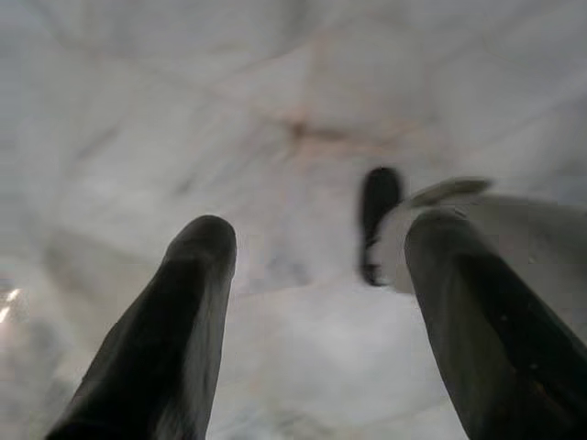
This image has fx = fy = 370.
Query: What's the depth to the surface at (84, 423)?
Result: 0.060 metres
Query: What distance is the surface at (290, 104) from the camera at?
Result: 0.562 metres
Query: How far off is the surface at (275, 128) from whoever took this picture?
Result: 0.568 metres
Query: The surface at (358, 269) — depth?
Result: 0.591 metres
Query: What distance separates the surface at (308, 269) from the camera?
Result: 0.595 metres
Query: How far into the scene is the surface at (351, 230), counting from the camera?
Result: 0.584 metres
